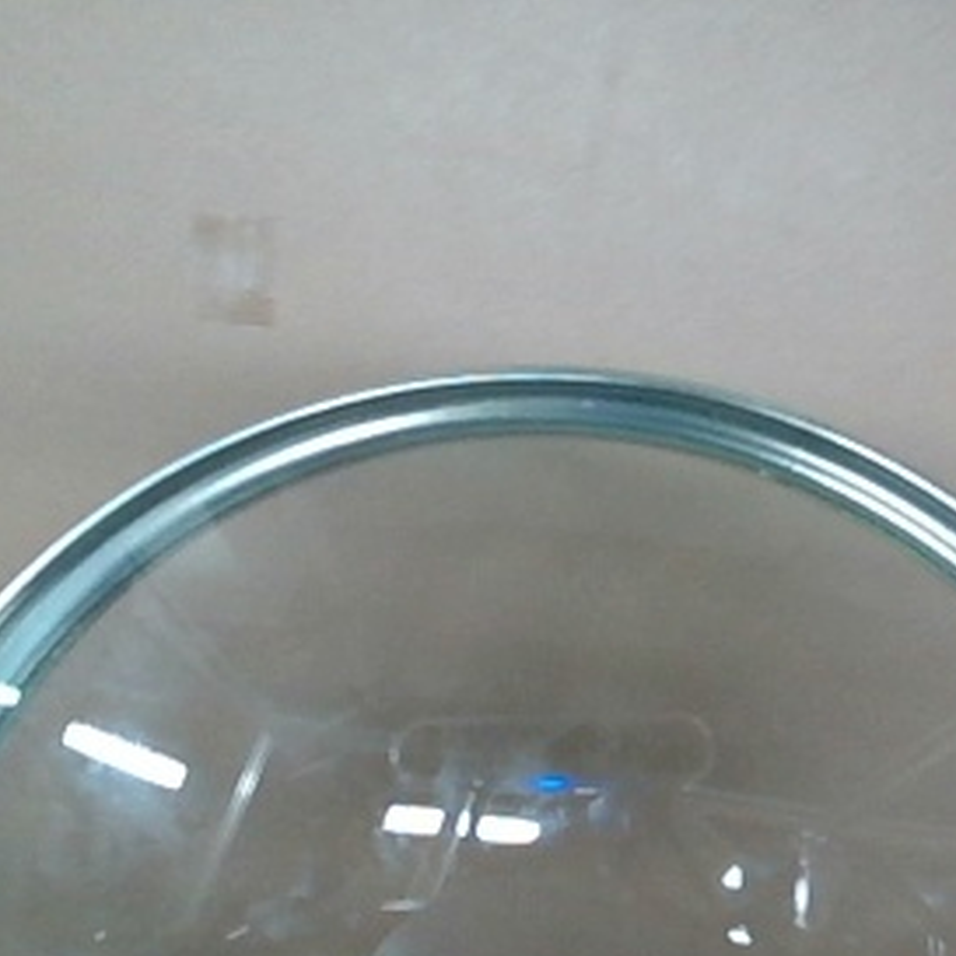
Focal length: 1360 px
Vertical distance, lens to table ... 37.6 centimeters
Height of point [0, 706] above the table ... 21.8 centimeters
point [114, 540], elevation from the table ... 21.8 centimeters
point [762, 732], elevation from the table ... 7.0 centimeters
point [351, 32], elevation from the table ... 0.0 centimeters
